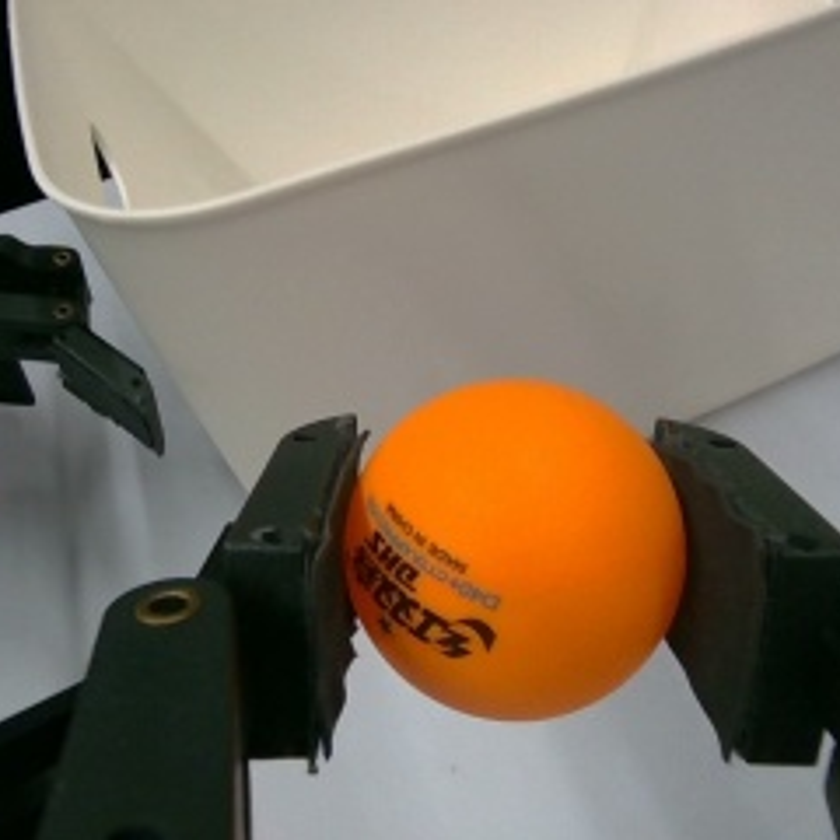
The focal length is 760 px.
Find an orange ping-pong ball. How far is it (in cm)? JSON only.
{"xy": [512, 540], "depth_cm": 6.3}
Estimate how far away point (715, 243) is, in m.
0.191
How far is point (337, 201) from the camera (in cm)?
13.8
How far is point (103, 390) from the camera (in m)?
0.215
